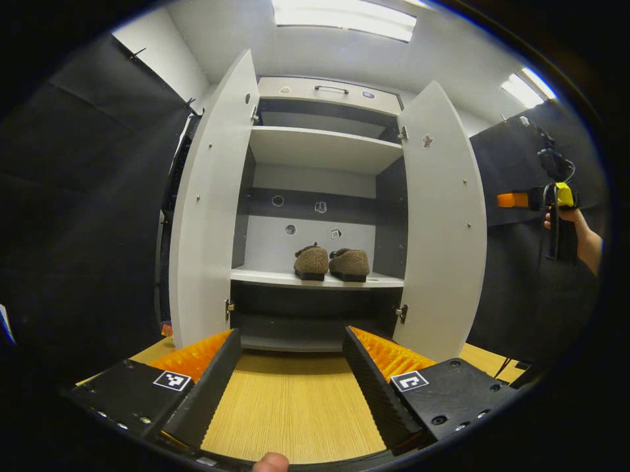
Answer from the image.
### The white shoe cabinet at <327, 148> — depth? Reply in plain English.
The white shoe cabinet at <327, 148> sits about 62.2 cm away.

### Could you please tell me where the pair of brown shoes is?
On a shelf inside the cabinet

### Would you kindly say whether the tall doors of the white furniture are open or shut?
Both tall doors are open.

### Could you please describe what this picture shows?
A gripper with black and orange jaws faces an open white cabinet holding a pair of brown shoes, while a hand at the right holds another device.

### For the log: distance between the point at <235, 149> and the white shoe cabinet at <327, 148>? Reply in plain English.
Roughly 32.5 cm.

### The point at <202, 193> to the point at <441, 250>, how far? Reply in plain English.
I'd say 45.1 cm.

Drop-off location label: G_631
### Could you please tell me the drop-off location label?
The drop-off location label is G_631.

